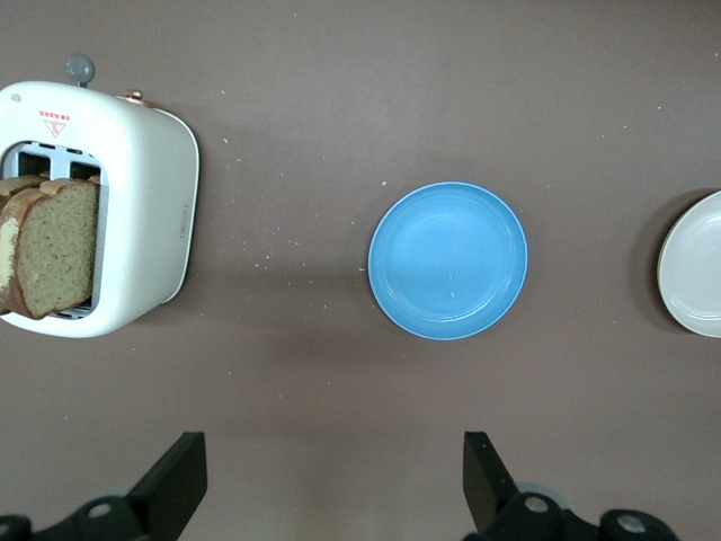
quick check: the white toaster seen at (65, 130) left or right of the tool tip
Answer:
left
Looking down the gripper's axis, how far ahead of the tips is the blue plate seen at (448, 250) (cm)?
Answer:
roughly 39.4 centimetres
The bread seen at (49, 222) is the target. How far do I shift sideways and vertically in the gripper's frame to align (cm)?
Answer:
left 23.2 centimetres / up 8.8 centimetres
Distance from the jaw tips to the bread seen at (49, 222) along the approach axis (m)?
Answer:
roughly 0.176 metres
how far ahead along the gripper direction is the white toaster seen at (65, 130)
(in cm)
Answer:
roughly 21.1 centimetres
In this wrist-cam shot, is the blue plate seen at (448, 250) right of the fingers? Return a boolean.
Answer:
true
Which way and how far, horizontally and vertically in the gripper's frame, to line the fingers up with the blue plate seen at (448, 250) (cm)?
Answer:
right 11.6 centimetres / up 5.9 centimetres
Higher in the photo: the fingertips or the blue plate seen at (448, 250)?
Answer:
the blue plate seen at (448, 250)
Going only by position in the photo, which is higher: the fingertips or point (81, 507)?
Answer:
the fingertips
